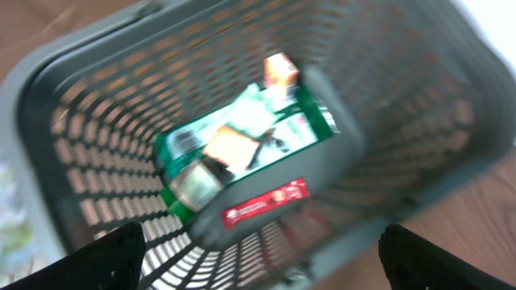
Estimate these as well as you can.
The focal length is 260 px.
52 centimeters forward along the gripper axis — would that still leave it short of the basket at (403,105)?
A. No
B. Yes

A. No

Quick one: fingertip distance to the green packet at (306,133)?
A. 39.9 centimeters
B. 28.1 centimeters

A. 39.9 centimeters

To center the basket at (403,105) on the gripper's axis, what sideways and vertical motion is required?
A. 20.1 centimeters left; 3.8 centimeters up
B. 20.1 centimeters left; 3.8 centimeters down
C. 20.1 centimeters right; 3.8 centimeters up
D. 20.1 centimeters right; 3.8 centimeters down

D. 20.1 centimeters right; 3.8 centimeters down

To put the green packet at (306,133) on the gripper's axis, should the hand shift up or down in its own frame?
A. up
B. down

B. down

